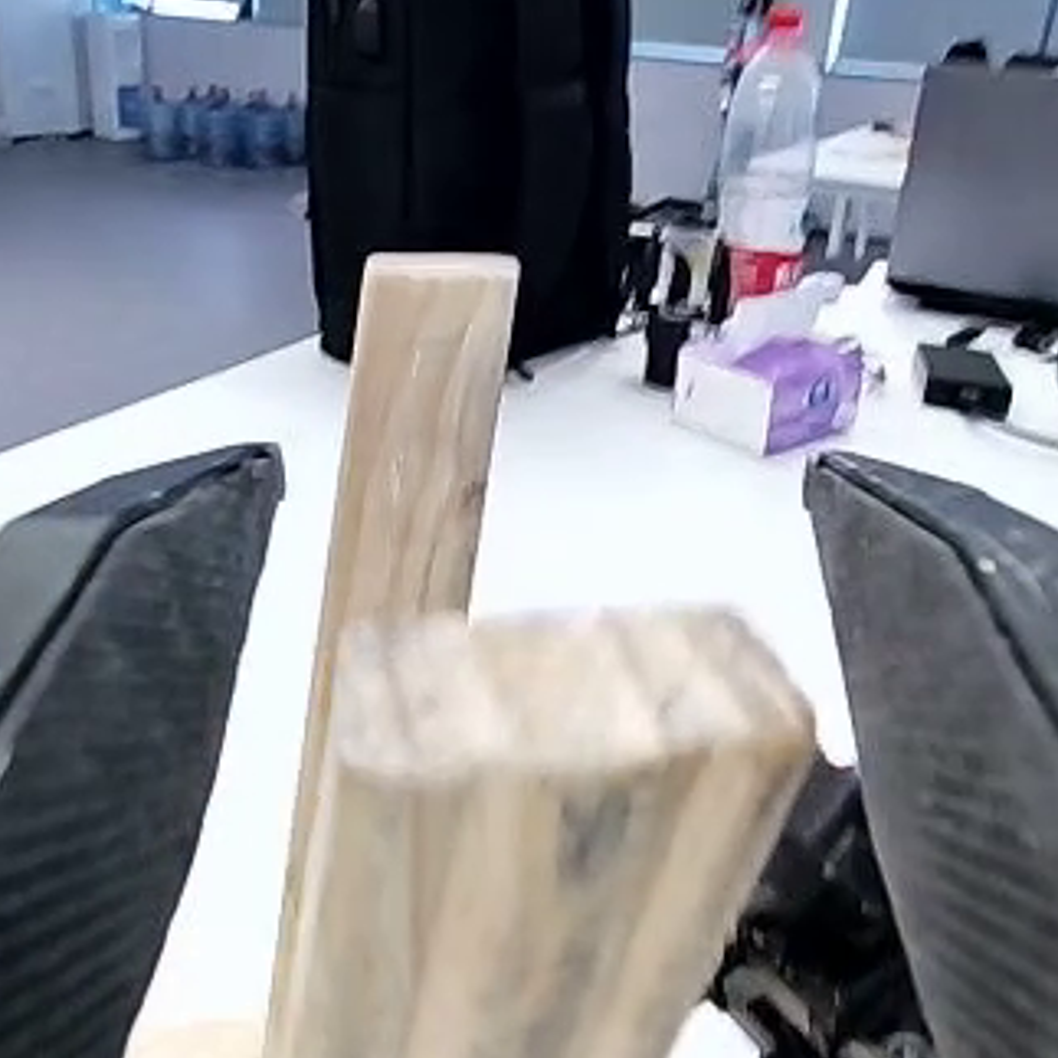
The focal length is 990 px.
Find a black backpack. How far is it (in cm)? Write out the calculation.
Position in the image: (470, 47)
Edge pixels: (309, 68), (627, 68)
Span in pixels = 627 − 309 = 318 px
Actual span ≈ 25.2 cm
Distance from the camera = focal length × actual span / span in pixels = 990 × 25.2 / 318 = 78.5 cm
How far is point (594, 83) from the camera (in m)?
0.80
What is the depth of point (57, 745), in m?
0.06
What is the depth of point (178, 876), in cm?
7.8
